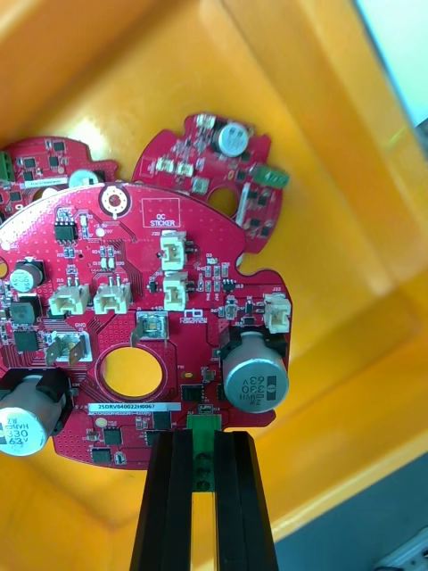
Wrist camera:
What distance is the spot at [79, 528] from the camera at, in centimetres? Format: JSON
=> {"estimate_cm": 27.6}
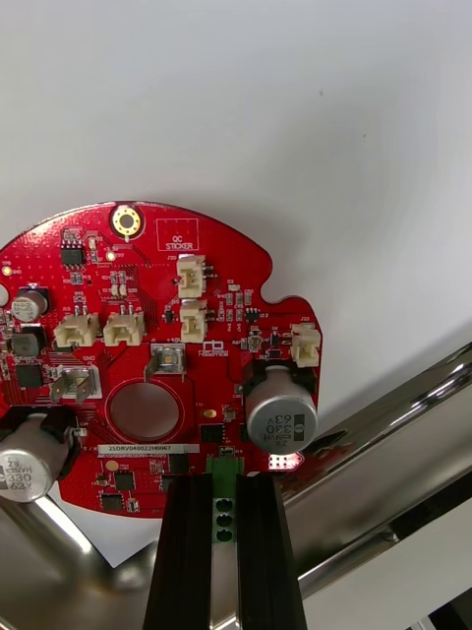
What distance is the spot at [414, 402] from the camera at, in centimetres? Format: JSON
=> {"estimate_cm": 13.2}
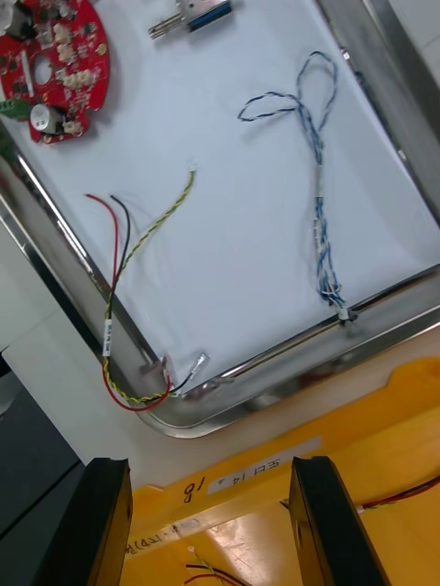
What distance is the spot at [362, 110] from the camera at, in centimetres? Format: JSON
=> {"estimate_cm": 21.4}
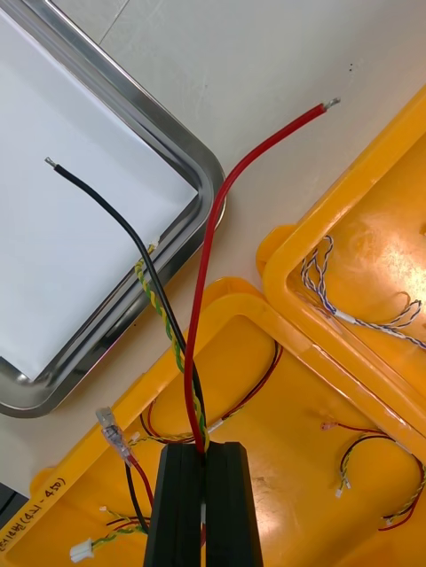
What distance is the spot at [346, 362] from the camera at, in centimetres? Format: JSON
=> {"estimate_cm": 23.3}
